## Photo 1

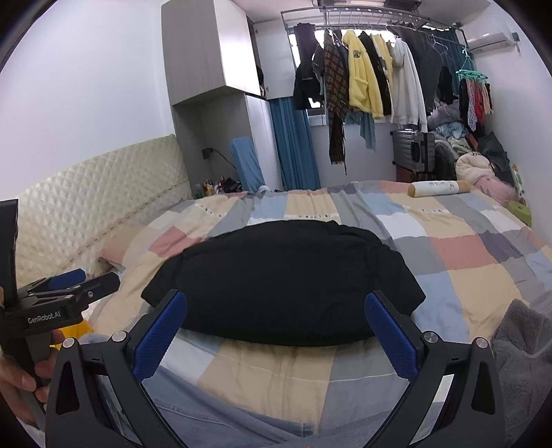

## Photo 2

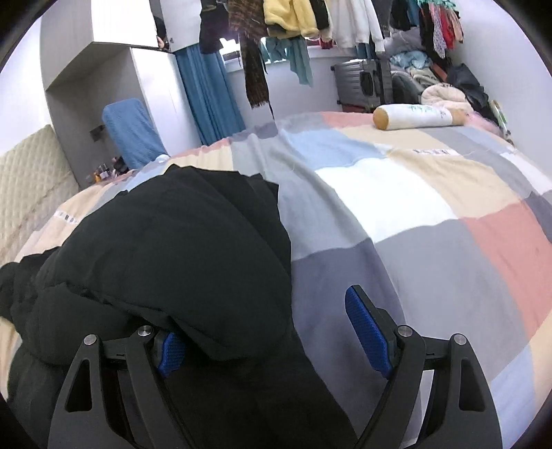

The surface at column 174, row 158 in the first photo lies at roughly 124 centimeters from the camera.
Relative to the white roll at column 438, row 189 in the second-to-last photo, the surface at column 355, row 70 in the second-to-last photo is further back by 25 centimeters.
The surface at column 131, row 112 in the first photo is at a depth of 95 centimeters.
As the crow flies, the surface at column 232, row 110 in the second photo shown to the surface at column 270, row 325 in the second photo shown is 195 centimeters.
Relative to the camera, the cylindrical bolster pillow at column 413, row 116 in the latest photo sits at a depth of 42 centimeters.
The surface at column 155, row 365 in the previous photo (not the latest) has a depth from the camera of 7 centimeters.
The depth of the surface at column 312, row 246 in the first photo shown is 42 centimeters.
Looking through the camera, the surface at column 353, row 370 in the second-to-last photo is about 29 centimeters away.
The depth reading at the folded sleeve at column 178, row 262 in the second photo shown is 10 centimeters.
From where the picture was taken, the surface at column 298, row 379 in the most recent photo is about 10 centimeters away.
